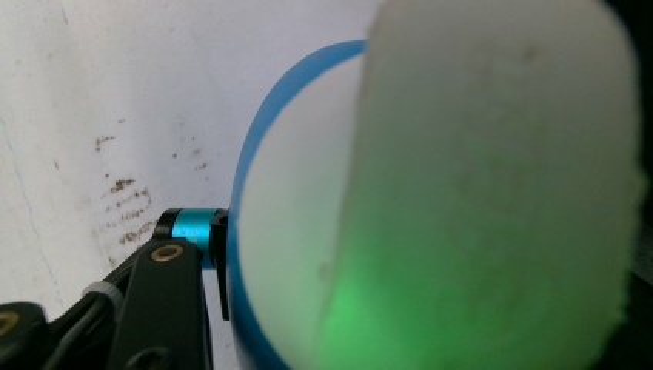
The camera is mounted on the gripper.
### What's the depth of the spot at pixel x=103, y=167 in this frame?
1: 5.8 cm
2: 9.1 cm
3: 22.3 cm
4: 14.2 cm
3

### What's the depth to the spot at pixel x=26, y=279?
1: 21.5 cm
2: 10.5 cm
1

### From the camera, how far is the spot at pixel x=36, y=264?
1: 21.6 cm
2: 7.5 cm
3: 36.9 cm
4: 12.7 cm
1

### So how far away from us is the spot at pixel x=123, y=222 in this picture?
1: 11.7 cm
2: 21.9 cm
2

### At what distance from the camera does the spot at pixel x=224, y=116 appear?
1: 22.7 cm
2: 56.1 cm
3: 35.7 cm
1

### Distance from camera to the spot at pixel x=123, y=88: does it exceed 30 cm?
1: Yes
2: No
2

